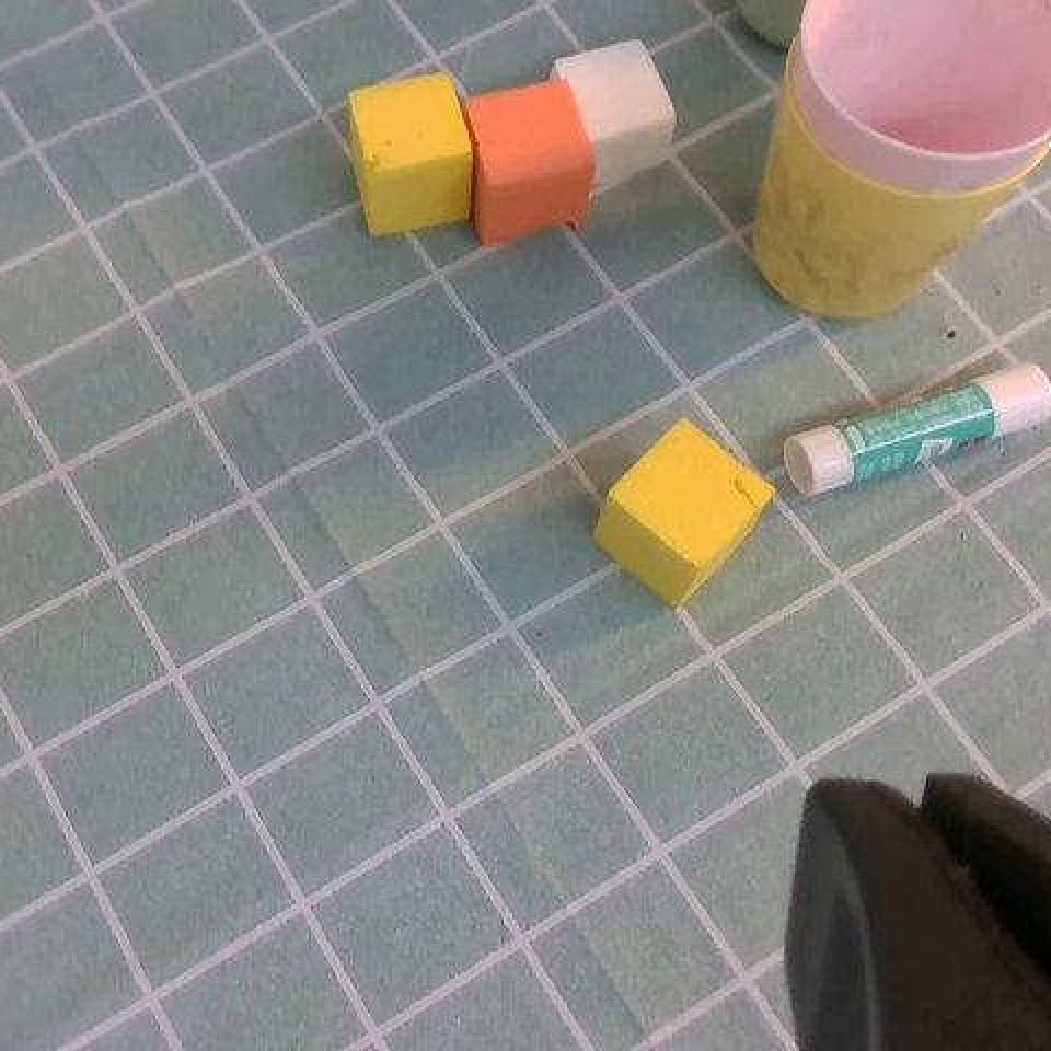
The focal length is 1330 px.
From the camera, how far is the orange block? No need to be exact.
431mm

is the orange block over 17mm wide
(yes/no)
yes

